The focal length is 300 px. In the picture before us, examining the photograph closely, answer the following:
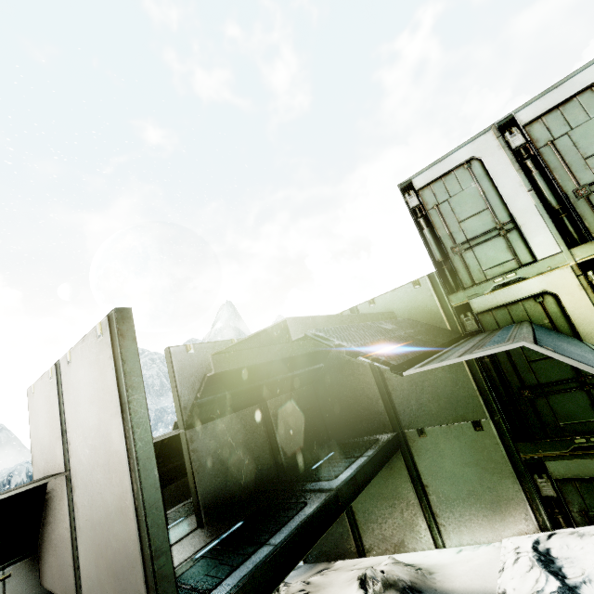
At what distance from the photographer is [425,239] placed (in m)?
5.80

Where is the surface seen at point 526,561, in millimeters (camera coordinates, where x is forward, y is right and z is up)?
(4078, 3154, -3638)

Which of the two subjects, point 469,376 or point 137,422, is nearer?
point 137,422

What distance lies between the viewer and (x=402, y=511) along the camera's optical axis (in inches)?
233

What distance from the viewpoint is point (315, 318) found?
379 centimetres

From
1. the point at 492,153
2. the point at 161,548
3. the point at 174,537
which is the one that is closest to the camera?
the point at 161,548

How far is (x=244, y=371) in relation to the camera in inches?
191

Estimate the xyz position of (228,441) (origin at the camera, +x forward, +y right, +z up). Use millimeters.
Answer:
(5059, -1162, -2458)

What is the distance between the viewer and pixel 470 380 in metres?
5.25

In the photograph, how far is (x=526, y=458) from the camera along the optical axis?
4773mm

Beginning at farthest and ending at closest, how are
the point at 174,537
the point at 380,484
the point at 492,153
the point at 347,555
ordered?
the point at 347,555 → the point at 380,484 → the point at 492,153 → the point at 174,537

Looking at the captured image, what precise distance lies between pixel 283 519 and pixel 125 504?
2061 mm

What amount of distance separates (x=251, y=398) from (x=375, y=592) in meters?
3.41

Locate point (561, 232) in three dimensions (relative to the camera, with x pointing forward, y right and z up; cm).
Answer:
(458, 407, 100)

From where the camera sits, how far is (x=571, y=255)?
176 inches

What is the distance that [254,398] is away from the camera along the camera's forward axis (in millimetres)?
5617

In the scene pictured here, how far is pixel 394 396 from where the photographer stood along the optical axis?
6055 mm

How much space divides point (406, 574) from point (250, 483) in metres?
2.85

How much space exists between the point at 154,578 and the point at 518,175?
6779mm

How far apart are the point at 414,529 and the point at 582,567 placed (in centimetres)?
266

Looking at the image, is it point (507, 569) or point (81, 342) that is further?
point (507, 569)

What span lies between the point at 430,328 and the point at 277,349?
271 cm

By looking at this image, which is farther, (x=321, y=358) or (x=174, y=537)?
(x=321, y=358)
